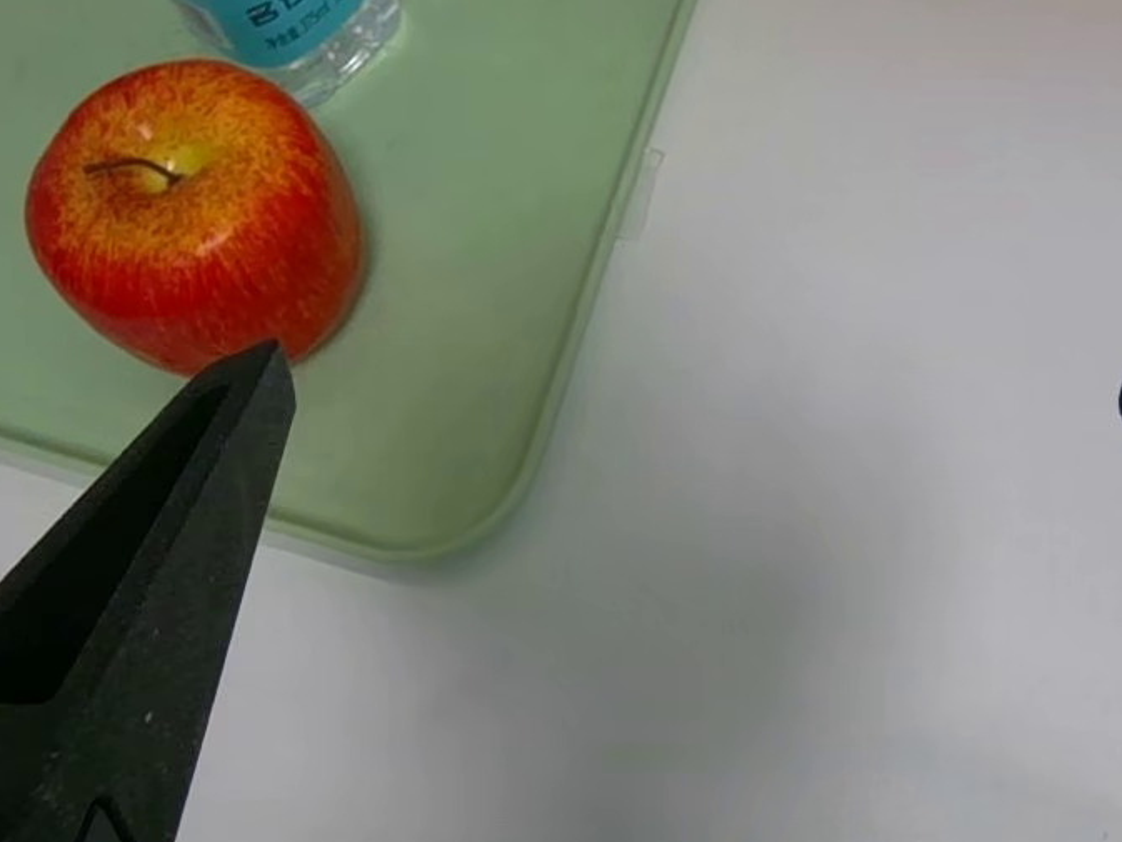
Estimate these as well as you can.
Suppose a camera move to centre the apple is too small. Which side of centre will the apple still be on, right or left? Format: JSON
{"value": "left"}
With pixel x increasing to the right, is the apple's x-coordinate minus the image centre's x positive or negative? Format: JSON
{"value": "negative"}
